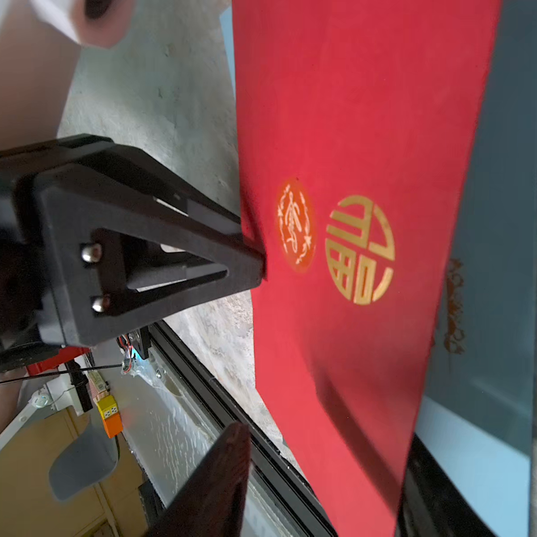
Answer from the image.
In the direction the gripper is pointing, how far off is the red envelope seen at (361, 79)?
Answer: 0.8 inches
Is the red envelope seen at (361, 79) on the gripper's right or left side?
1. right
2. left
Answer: 1
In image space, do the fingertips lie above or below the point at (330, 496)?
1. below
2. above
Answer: 2
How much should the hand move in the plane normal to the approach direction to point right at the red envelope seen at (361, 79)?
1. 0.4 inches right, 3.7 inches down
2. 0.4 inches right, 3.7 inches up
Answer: 2
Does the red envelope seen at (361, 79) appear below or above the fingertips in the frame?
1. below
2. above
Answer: 2
